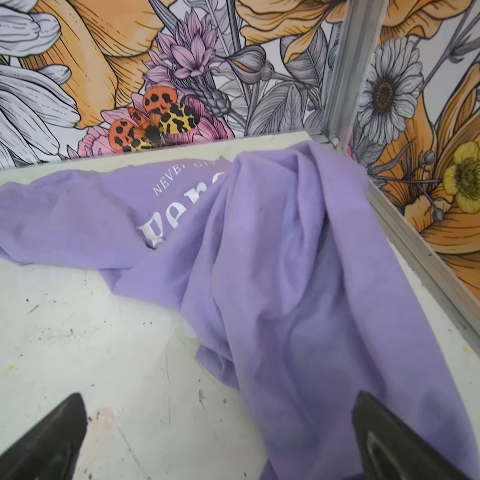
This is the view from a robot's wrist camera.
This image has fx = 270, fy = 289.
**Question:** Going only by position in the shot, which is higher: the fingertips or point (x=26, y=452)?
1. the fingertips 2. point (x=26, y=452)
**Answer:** 1

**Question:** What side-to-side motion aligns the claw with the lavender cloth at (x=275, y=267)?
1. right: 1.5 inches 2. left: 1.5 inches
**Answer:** 1

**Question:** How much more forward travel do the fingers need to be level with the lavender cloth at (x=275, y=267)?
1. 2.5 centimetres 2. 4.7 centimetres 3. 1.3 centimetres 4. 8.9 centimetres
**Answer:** 4

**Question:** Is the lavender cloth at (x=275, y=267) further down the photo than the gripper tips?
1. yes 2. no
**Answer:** 2

